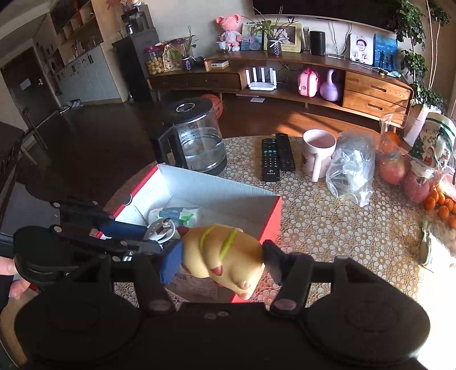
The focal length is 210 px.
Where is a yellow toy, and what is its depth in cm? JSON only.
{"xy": [221, 252], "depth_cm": 13.4}
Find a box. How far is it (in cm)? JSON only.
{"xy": [250, 208], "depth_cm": 40.6}
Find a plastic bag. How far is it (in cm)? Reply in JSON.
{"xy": [350, 171], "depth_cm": 39.6}
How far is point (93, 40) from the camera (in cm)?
210.8
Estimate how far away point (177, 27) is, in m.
1.722
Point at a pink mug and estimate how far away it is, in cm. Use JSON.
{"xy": [322, 138], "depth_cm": 47.3}
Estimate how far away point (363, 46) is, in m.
1.078
